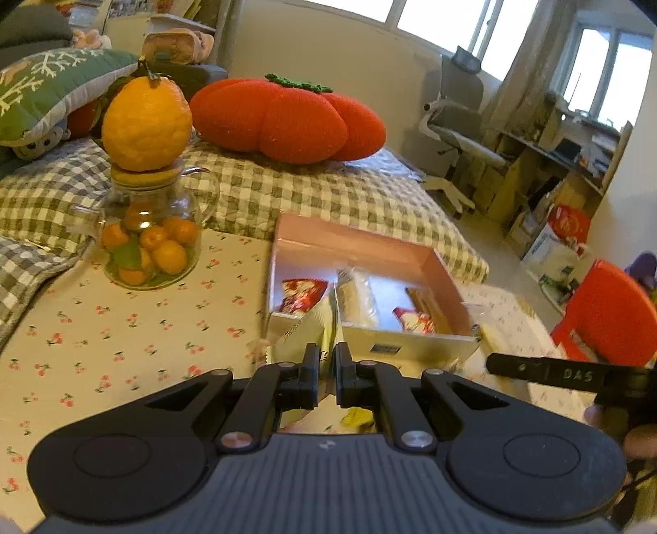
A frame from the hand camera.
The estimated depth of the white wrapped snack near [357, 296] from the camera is 35.9 centimeters.
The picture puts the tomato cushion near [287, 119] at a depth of 39.5 centimeters.
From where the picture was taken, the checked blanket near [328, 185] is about 47.8 centimeters away.
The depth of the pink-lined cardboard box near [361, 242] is 46.0 centimeters.
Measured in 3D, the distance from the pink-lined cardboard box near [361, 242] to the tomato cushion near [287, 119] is 21.6 centimeters.
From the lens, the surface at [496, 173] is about 205.3 centimeters away.
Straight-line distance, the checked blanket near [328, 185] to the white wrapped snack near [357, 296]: 21.1 centimeters.
